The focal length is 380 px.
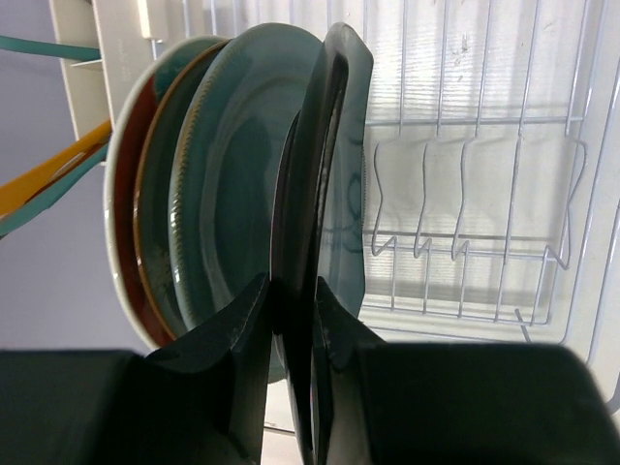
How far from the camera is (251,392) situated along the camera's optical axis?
0.09m

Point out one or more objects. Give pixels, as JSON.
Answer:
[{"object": "dark teal rounded-square plate", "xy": [334, 145]}, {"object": "white wire dish rack", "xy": [465, 126]}]

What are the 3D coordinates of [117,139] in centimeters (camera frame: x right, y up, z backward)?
(-8.2, 4.4, -16.4)

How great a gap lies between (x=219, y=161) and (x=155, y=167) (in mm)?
28

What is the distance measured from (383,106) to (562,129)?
143mm

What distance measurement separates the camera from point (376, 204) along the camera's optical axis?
0.35m

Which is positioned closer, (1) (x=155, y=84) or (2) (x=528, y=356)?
(2) (x=528, y=356)

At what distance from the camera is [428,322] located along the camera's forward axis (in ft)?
1.22

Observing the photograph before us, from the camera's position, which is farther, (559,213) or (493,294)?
(493,294)

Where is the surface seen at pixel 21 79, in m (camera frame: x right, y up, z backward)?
(-0.204, 0.114, -0.269)

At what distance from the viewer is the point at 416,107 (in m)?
0.32

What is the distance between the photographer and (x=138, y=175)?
0.17m

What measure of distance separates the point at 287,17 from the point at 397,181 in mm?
173

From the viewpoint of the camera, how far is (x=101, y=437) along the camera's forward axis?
0.03m

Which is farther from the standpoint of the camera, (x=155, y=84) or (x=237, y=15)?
(x=237, y=15)

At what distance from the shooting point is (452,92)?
31.0 centimetres

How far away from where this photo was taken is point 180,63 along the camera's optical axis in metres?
0.19

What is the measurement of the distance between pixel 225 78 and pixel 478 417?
173 mm
